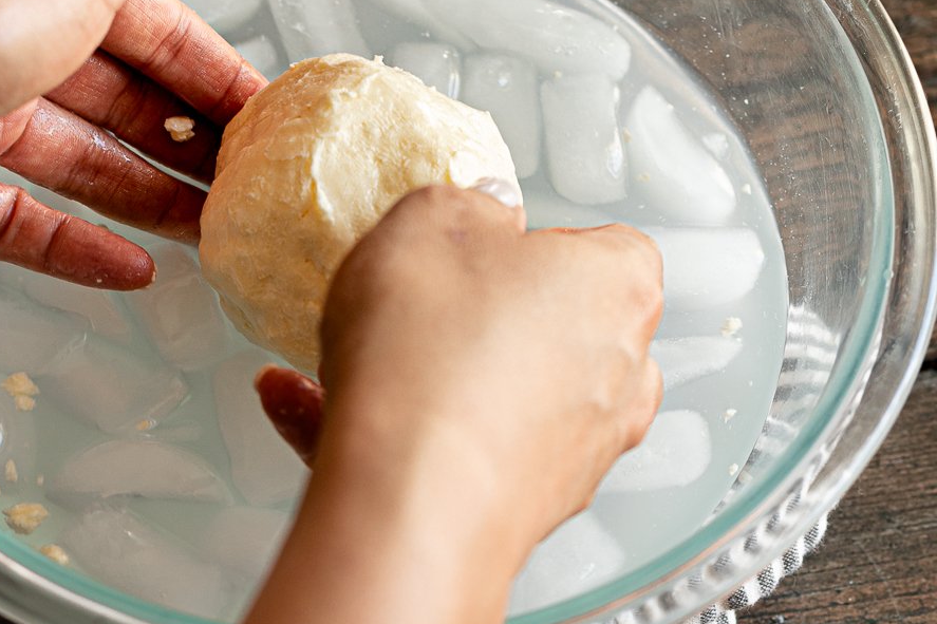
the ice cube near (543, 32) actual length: 5.1 centimetres
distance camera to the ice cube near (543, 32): 57.0 centimetres
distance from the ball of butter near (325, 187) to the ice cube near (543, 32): 12.8 centimetres
